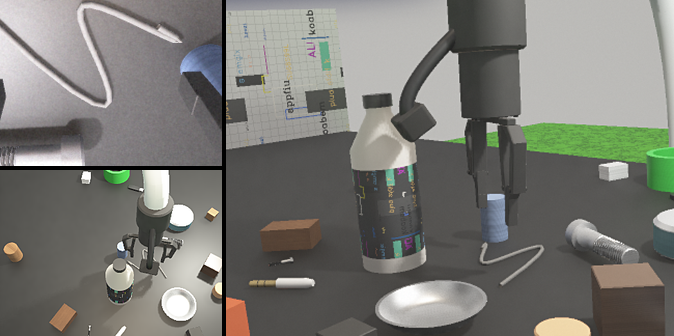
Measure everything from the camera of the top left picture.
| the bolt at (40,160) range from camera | 7 in |
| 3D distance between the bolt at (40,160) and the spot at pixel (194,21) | 5 in |
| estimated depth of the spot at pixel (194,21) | 6 in |
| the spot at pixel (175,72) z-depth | 7 in |
